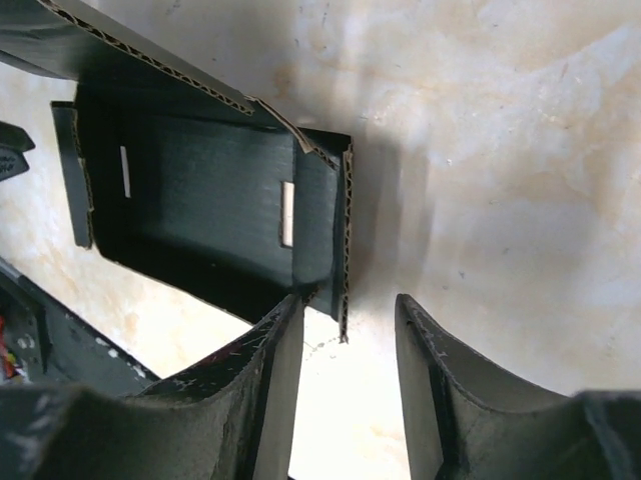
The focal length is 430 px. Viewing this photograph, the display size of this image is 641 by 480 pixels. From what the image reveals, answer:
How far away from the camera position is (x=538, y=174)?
128 millimetres

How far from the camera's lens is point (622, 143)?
0.370 feet

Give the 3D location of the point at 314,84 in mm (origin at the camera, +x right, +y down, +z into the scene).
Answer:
(-2, -61, 170)

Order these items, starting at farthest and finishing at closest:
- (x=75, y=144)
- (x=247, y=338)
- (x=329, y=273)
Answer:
(x=75, y=144) > (x=329, y=273) > (x=247, y=338)

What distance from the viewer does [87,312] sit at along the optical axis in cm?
34.7

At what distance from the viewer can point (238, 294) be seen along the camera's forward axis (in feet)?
0.704

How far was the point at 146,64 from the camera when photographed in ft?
0.500

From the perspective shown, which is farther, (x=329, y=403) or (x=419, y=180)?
(x=329, y=403)

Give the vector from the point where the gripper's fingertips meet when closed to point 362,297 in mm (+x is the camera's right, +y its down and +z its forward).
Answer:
(8, 3, 34)

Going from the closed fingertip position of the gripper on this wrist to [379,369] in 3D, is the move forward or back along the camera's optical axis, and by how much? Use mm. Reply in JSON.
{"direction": "forward", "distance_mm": 38}

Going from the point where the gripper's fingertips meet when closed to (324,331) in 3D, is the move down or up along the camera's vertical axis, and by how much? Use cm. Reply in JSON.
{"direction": "down", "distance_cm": 2.1}

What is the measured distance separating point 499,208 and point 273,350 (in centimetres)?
8.9

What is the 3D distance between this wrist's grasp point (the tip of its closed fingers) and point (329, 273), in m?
0.032

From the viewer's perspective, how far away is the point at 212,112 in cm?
19.8

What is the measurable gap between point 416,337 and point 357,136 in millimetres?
89

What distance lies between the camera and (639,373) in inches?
4.88

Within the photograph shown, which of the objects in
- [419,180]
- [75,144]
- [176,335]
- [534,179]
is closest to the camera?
[534,179]

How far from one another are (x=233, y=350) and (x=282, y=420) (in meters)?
0.023

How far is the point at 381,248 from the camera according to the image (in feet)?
0.559

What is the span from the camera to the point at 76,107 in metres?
0.226

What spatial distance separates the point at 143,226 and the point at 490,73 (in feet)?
0.674

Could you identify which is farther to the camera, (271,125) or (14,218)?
(14,218)

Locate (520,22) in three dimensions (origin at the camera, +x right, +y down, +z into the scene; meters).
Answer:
(0.059, -0.064, 0.121)

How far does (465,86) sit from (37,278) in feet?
1.286

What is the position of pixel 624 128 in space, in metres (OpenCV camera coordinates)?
(0.084, -0.031, 0.112)

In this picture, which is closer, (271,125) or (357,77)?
(357,77)

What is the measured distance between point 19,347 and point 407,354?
0.441m
